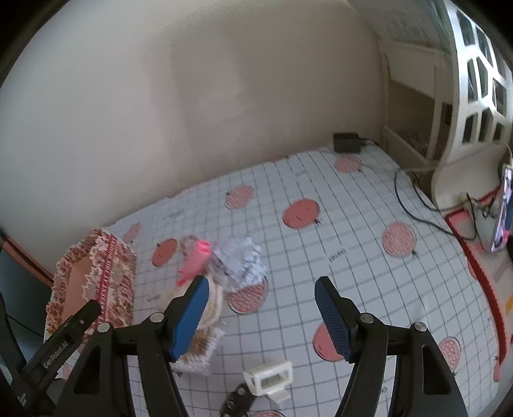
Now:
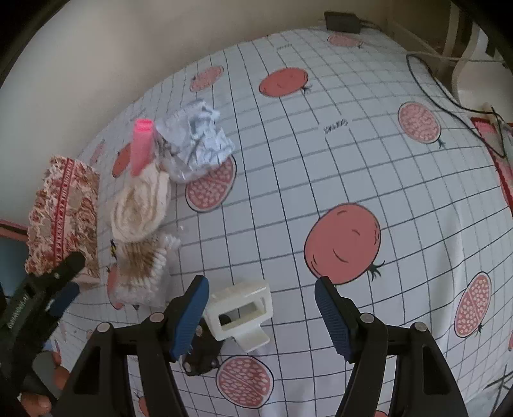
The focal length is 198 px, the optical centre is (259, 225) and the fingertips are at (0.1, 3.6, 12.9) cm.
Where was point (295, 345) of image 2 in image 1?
[306, 401]
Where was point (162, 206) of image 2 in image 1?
[219, 309]
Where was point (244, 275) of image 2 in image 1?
[272, 358]
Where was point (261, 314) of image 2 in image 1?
[285, 380]
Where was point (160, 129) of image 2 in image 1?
[218, 254]
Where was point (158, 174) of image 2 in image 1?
[215, 286]
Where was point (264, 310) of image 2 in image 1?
[286, 378]
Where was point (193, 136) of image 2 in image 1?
[244, 265]
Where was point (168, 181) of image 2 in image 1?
[222, 292]
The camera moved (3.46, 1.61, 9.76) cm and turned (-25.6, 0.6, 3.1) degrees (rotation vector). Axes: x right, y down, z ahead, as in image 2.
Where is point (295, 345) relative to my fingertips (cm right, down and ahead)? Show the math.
In image 1: (306, 401)
Lens distortion: too large to triangulate
Depth ~ 14.8 cm
Right of the camera ~ 3.1 cm
Down from the camera ~ 10.4 cm
From the fingertips = (right, down, depth) - fingertips = (3.1, 10.4, 14.8) - (0.1, 3.6, 12.9) = (3.0, 6.8, 1.9) cm
Between the fingers? no
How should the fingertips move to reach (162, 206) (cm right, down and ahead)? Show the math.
In image 1: (219, 309)
Lens distortion: too large to triangulate
Depth ~ 16.1 cm
Right of the camera ~ -8.6 cm
Down from the camera ~ -1.8 cm
From the fingertips = (right, down, depth) - fingertips = (-8.6, -1.8, 16.1) - (0.1, 3.6, 12.9) = (-8.7, -5.4, 3.2) cm
Between the fingers? no
